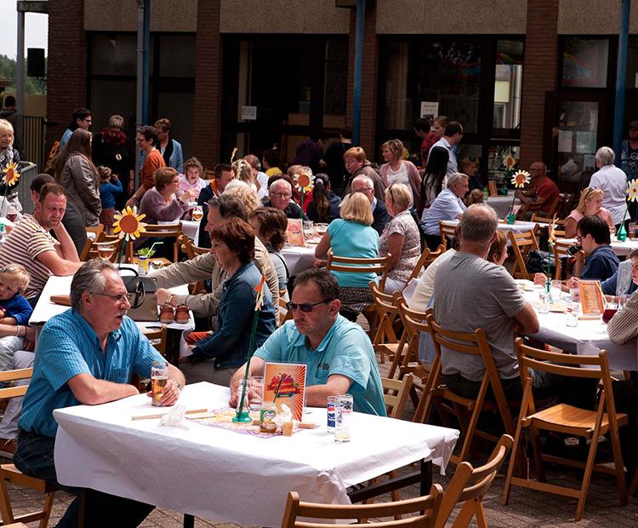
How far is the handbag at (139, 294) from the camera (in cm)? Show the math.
Endpoints: (131, 267), (142, 321)
Physical span ≈ 33.0 cm
Apparent span = √((142 − 131)² + (321 − 267)²) = 55 px
Focal length ≈ 1170 px
Depth = focal length × physical span / apparent span = 1170 × 33.0 / 55 = 702.0 cm
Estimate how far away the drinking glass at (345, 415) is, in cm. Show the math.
Endpoints: (343, 394), (343, 442)
Physical span ≈ 18.4 cm
Apparent span = 442 − 394 = 48 px
Depth = focal length × physical span / apparent span = 1170 × 18.4 / 48 = 448.5 cm
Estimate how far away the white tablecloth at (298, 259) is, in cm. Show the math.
Endpoints: (281, 252), (314, 252)
Physical span ≈ 31.5 cm
Apparent span = 314 − 281 = 33 px
Depth = focal length × physical span / apparent span = 1170 × 31.5 / 33 = 1116.8 cm
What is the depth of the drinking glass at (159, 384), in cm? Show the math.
Endpoints: (159, 361), (159, 406)
Physical span ≈ 18.7 cm
Apparent span = 406 − 361 = 45 px
Depth = focal length × physical span / apparent span = 1170 × 18.7 / 45 = 486.2 cm
